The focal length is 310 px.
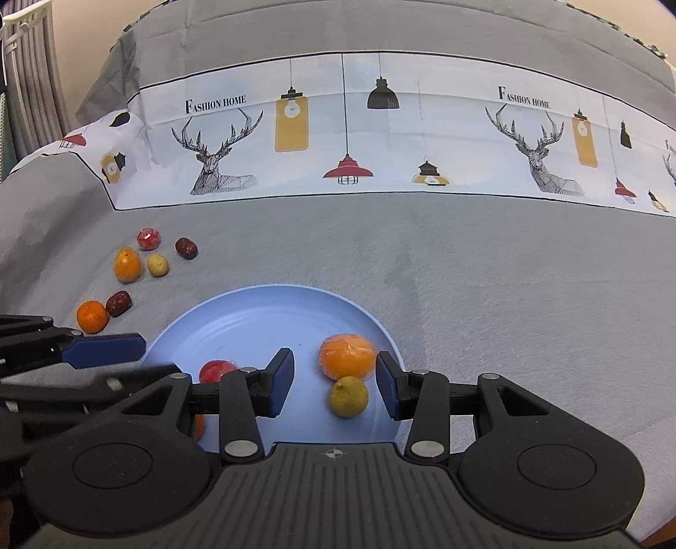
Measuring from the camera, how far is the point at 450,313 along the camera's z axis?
0.270m

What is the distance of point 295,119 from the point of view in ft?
1.695

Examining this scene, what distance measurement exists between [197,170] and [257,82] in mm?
204

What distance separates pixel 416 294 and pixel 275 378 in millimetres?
212

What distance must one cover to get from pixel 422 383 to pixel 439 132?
1.741 ft

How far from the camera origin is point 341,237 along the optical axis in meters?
0.373

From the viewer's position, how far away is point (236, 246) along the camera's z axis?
1.224 feet

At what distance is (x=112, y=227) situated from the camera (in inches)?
16.63

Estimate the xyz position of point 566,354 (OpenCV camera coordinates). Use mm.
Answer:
(203, 63, 219)

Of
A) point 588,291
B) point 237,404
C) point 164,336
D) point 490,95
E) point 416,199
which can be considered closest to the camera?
point 237,404

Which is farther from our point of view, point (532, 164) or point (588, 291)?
point (532, 164)

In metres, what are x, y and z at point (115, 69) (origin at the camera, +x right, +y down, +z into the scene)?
(-0.547, -0.531, 0.502)

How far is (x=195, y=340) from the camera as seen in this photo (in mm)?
247

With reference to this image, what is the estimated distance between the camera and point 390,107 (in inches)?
19.55

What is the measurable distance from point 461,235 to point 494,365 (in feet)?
0.615

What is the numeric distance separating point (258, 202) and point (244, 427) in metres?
0.429

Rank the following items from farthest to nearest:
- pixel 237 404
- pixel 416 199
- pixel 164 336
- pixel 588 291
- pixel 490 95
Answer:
1. pixel 490 95
2. pixel 416 199
3. pixel 588 291
4. pixel 164 336
5. pixel 237 404

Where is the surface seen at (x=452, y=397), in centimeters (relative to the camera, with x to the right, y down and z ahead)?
(3.6, 3.5, 8.8)

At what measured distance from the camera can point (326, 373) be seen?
215 mm

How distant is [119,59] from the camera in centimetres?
48.5

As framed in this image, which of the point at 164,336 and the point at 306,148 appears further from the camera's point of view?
the point at 306,148

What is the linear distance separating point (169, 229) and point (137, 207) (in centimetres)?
13.5

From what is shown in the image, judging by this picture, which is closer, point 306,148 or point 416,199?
point 416,199
